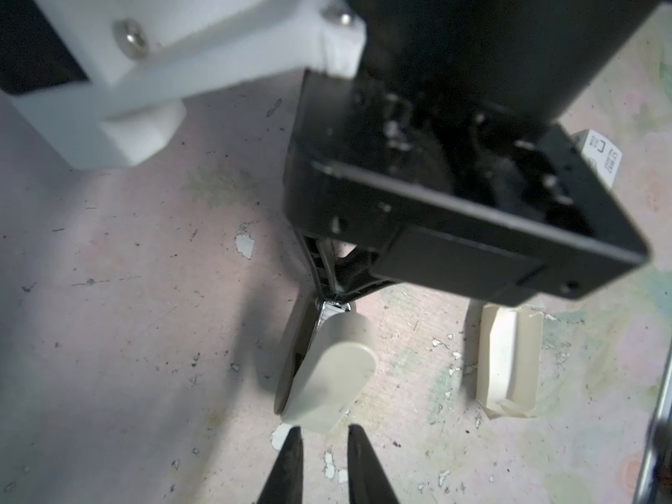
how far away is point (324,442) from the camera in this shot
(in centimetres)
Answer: 14.9 centimetres
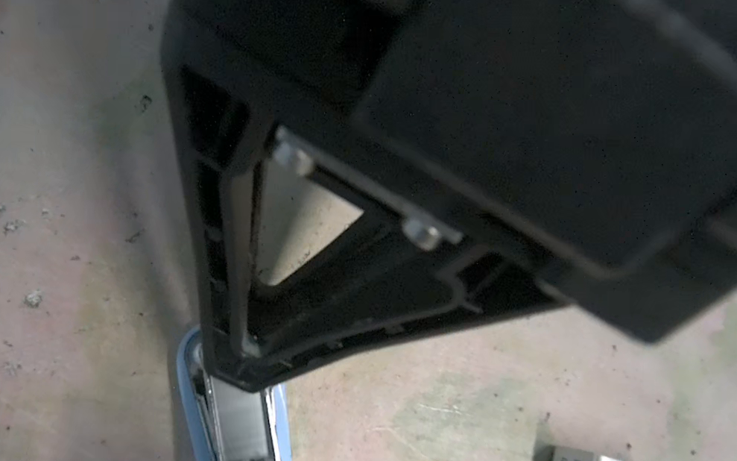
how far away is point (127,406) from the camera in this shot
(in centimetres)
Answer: 12.2 centimetres
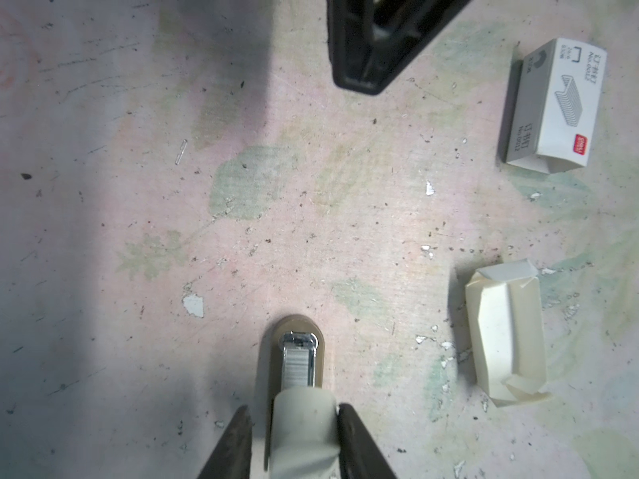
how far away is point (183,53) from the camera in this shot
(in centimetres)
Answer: 13.3 centimetres
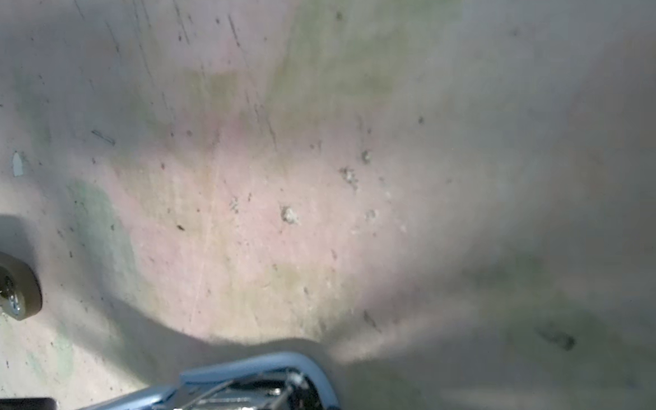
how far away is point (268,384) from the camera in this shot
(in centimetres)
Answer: 10.5 centimetres
